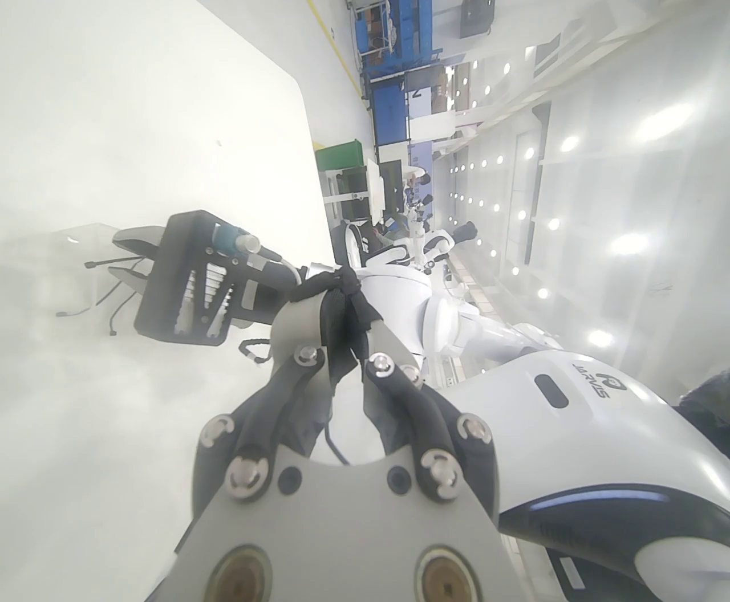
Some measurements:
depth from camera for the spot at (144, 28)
Roughly 0.28 m

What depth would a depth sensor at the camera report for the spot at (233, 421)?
Roughly 0.08 m

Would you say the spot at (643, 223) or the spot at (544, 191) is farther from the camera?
The spot at (544, 191)

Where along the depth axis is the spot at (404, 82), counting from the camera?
Roughly 4.84 m

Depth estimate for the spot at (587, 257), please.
Roughly 4.34 m

